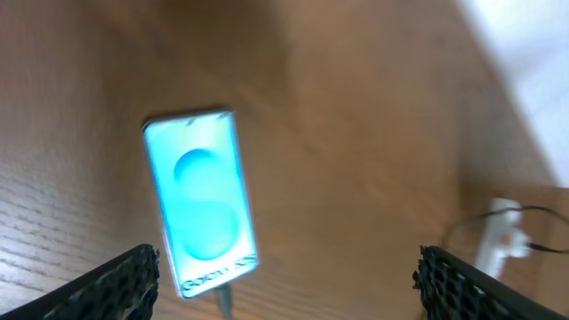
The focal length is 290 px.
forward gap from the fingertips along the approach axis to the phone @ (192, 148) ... 135 millimetres
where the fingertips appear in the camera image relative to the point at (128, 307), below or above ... above
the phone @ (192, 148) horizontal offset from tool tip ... left: 73 millimetres
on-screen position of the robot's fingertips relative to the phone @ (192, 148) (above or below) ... below
